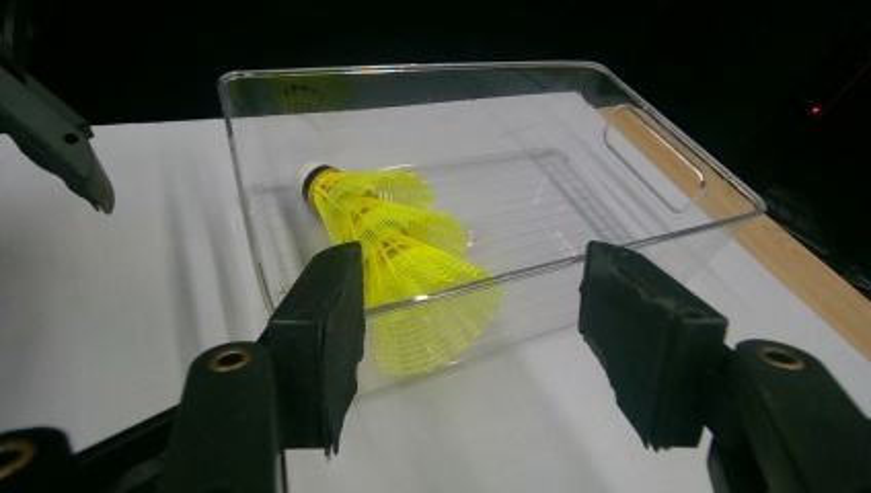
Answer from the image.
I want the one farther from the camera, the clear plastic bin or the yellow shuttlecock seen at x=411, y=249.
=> the clear plastic bin
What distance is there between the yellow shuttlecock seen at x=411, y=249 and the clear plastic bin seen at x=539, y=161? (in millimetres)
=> 198 mm
